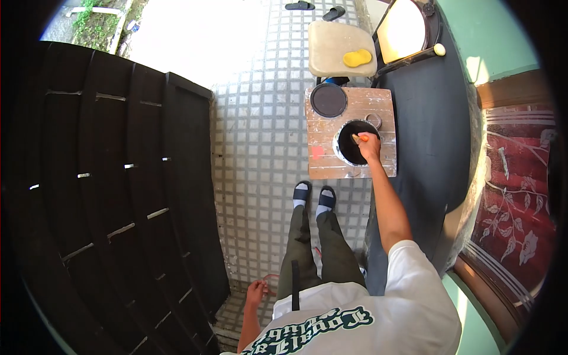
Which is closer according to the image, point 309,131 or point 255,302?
point 255,302

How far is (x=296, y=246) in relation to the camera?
798 millimetres

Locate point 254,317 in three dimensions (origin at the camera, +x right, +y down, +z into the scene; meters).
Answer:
(-0.101, 0.470, 0.477)

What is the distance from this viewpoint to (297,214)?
1.146m

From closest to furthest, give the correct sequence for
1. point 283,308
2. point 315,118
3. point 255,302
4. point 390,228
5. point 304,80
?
point 390,228, point 283,308, point 255,302, point 315,118, point 304,80

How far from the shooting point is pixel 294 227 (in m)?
1.016

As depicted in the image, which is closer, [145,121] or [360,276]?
[360,276]

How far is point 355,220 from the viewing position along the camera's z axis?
4.218 feet

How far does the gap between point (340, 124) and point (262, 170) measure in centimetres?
71.6

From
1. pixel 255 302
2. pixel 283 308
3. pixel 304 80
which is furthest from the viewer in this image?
pixel 304 80

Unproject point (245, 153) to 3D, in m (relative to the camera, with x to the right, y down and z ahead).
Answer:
(-0.289, -0.189, 1.346)

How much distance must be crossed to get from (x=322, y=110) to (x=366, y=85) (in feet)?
2.157

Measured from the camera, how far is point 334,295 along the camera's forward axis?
47.0 cm

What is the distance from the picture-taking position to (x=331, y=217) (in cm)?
115.6

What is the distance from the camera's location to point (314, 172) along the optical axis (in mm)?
864

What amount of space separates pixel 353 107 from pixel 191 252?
51.54 inches

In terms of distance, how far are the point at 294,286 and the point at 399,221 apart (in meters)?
0.419

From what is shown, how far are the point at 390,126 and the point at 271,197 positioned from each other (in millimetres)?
946

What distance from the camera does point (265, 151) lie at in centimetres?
132.3

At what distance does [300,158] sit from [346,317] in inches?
44.12

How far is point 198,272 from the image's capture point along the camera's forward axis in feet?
3.557

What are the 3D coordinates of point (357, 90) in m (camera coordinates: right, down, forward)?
(0.358, -0.428, 0.758)

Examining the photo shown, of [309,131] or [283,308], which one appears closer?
[283,308]
